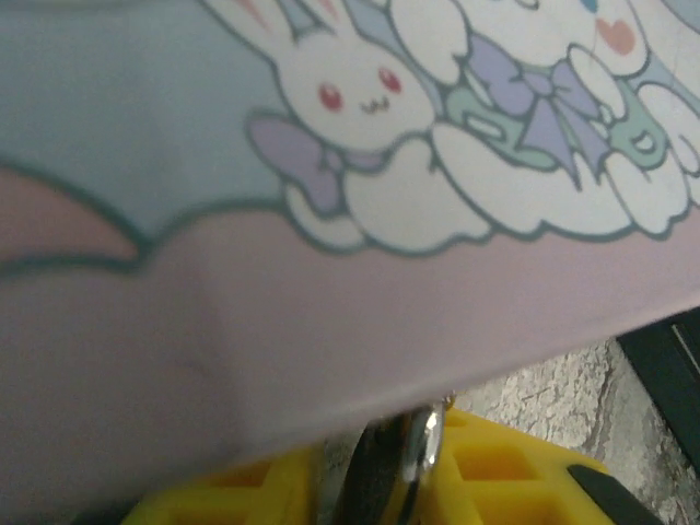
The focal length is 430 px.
Along the viewing direction, how far away is the surface at <505, 458>? Report lengths in metres. Roughly is fine.
0.07 m

Which is at less depth: the surface at <454, 443> or the surface at <641, 462>?
the surface at <454, 443>

which one is more distant the surface at <461, 504> or the surface at <657, 420>
the surface at <657, 420>

